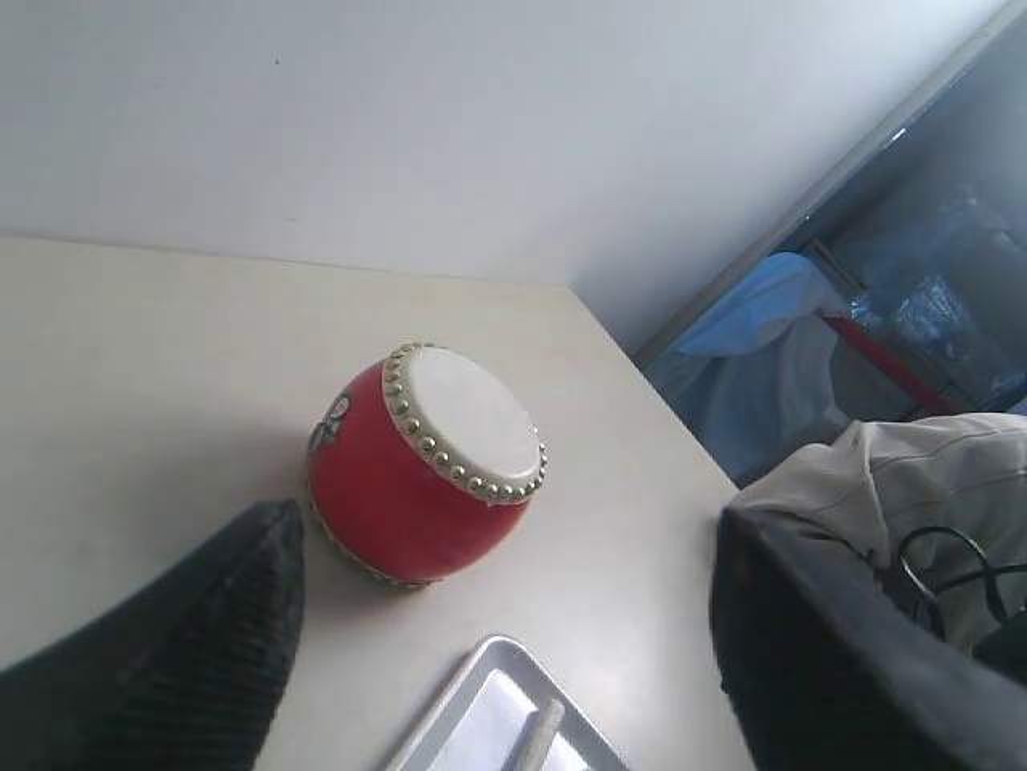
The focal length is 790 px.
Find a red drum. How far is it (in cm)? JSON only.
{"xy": [426, 456], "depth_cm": 43.4}
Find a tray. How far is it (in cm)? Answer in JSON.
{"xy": [472, 730], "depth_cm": 45.2}
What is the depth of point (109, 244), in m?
0.543
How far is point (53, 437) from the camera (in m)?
0.409
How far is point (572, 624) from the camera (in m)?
0.582
